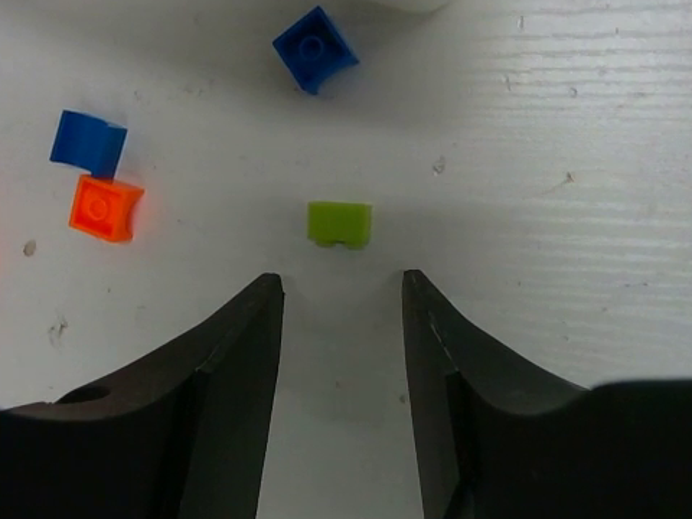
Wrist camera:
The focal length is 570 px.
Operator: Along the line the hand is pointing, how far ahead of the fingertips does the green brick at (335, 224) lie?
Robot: 0.5 inches
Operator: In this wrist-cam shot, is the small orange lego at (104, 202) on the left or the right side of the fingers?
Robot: left
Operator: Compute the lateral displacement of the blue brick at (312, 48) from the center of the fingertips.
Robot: left 0.3 inches
